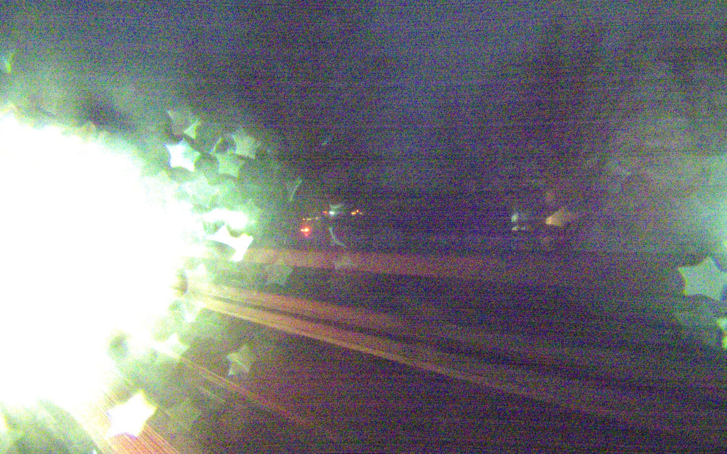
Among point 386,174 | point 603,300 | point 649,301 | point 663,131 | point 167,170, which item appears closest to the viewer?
point 649,301

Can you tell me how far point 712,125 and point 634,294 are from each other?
17653 millimetres

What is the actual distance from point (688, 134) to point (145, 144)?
3534 centimetres

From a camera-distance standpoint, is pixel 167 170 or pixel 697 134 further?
pixel 167 170

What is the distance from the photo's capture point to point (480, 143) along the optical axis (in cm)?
2043

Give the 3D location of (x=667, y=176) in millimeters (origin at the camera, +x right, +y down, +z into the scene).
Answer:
(12808, -1978, 15620)

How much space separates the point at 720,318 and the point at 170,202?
40.6 metres

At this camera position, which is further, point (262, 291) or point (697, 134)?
point (697, 134)

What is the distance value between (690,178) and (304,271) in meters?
21.3

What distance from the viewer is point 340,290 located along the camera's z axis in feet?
58.3

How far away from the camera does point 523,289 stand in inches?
95.2

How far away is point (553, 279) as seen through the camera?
2.29m

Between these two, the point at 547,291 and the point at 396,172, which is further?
the point at 396,172

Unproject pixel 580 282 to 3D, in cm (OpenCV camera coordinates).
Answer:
(131, 32, 223)

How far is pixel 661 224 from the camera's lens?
18.0 meters

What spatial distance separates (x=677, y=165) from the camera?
59.1ft

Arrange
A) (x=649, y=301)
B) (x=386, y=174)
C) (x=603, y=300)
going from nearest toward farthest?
1. (x=649, y=301)
2. (x=603, y=300)
3. (x=386, y=174)

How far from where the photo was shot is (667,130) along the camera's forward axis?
17.1m

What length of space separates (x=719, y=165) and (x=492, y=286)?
67.4 feet

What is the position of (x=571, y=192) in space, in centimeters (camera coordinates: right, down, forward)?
(1220, -187, 2158)

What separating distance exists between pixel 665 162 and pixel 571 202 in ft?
21.8

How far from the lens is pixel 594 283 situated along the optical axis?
216 cm

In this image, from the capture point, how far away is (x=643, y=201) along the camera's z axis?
20.7 metres
